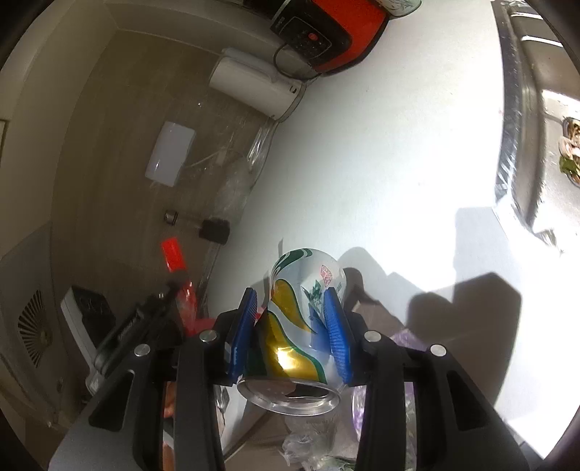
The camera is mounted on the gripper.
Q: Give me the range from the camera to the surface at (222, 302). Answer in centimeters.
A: Looks like 57.0 centimeters.
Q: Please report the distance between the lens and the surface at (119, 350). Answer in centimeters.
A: About 13.5 centimeters from the camera.
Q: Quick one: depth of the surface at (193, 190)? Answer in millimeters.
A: Maybe 668 millimeters.
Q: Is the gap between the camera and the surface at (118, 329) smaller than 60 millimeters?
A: No.
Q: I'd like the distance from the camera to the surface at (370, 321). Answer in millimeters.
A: Around 184 millimeters.
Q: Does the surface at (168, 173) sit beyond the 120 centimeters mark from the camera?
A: No.
